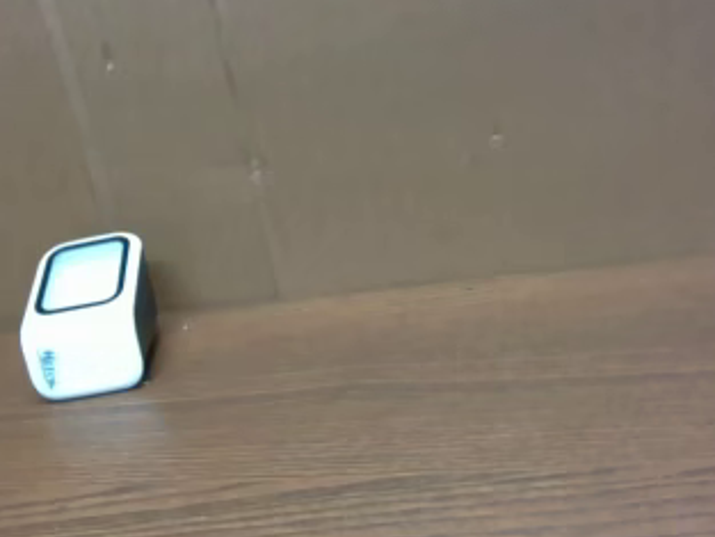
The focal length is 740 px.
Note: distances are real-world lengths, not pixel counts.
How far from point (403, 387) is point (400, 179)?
190mm

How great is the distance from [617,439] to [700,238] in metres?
0.26

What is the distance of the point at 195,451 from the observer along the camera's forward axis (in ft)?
1.49

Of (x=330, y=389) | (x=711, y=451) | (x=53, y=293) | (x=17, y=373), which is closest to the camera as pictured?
(x=711, y=451)

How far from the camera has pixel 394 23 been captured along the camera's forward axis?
56.4 centimetres

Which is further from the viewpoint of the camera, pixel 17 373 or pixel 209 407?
pixel 17 373

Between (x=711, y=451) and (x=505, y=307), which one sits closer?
(x=711, y=451)

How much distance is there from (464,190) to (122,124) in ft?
0.95

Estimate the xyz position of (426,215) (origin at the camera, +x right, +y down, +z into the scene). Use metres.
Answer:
(0.053, -0.041, 0.619)

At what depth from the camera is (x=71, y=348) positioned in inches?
20.65

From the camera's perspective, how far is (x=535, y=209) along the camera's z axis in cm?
60.7

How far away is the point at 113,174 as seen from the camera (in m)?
0.64

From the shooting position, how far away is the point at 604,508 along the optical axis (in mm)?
361

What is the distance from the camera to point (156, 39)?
585 mm

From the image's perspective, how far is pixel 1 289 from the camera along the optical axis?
0.70 m

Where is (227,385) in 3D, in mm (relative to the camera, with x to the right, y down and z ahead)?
(-95, 85, 528)

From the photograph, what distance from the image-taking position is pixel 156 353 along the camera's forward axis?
59.6cm

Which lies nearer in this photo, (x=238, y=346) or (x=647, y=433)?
(x=647, y=433)

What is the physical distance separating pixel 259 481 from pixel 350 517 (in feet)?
0.21

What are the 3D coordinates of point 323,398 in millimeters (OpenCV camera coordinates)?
(-24, 87, 489)

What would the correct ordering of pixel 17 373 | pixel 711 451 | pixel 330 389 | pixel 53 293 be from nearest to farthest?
pixel 711 451 < pixel 330 389 < pixel 53 293 < pixel 17 373

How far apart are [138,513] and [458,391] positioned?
210mm
